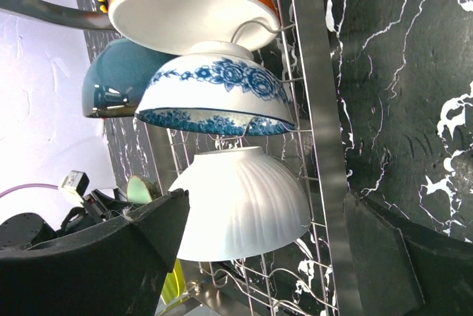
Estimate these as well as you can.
The lateral offset of the dark teal bowl at pixel <115, 76> from the gripper fingertips is 14.0 centimeters to the left.
The forward distance from the fingertips along the gripper's axis to the dark teal bowl at pixel <115, 76> is 14.4 centimeters.
